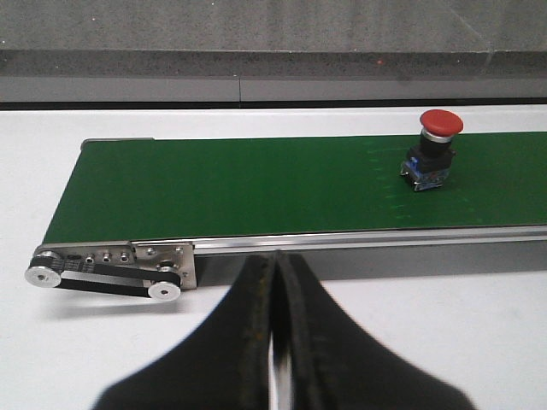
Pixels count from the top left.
[request] When you look at this picture and think about how far things are from the camera, which would you say is nearer, point [408, 27] or point [148, 247]?
[reply] point [148, 247]
[request] Give me the depth of point [512, 208].
[reply] 0.400 meters
[request] So how far away from us is point [381, 291] in this picture?
[reply] 0.414 meters
[request] How far is point [256, 351] from me, looking through this camera?
[reply] 0.072 meters
[request] Estimate the distance from the camera to point [483, 62].
[reply] 0.633 meters
[request] Let me know the depth of point [173, 321].
[reply] 0.382 meters
